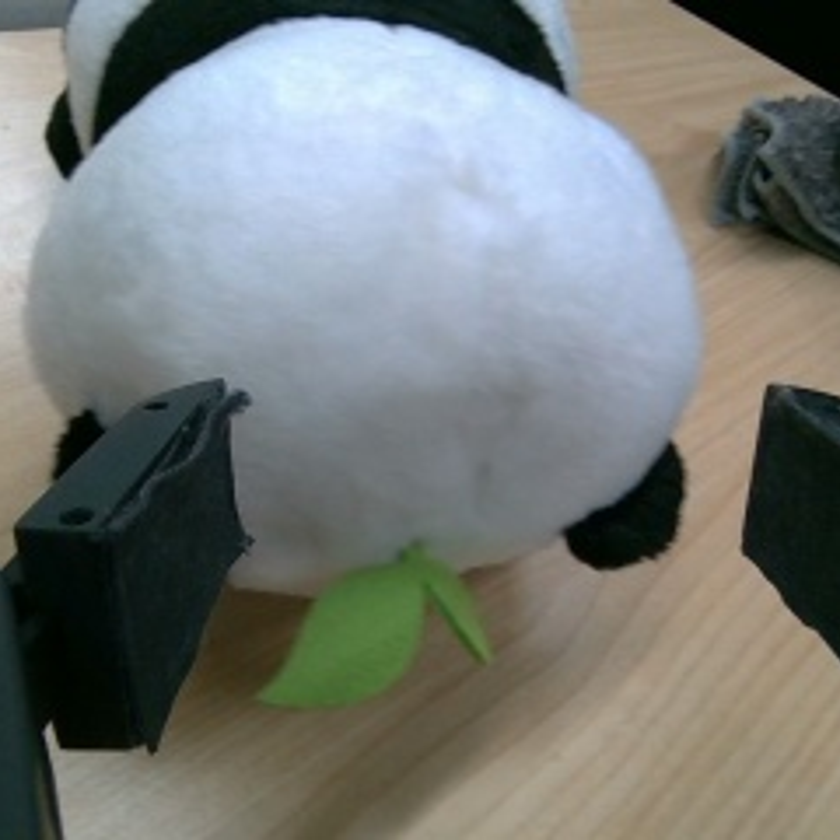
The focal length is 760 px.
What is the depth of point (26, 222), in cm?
25.8
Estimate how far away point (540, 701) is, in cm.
18.5
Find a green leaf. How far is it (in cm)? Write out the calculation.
Pixel: (365, 631)
Edges: (345, 578), (381, 691)
Apparent span = √((381 − 345)² + (691 − 578)²) = 119 px
Actual span ≈ 2.0 cm
Distance = focal length × actual span / apparent span = 760 × 2.0 / 119 = 12.8 cm
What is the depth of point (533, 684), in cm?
18.7
